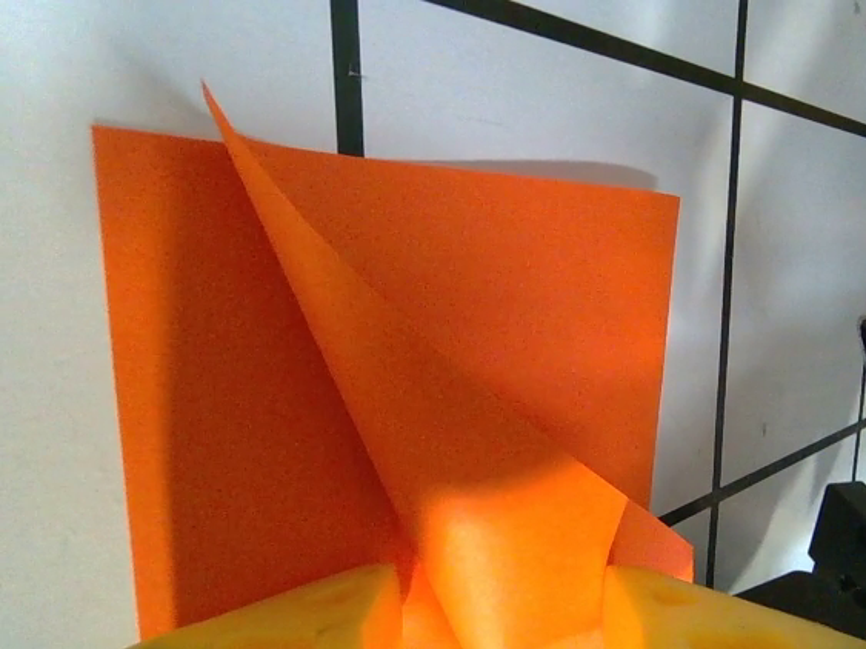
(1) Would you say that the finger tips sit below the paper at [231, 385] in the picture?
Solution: yes
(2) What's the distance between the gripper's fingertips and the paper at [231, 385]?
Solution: about 50 millimeters
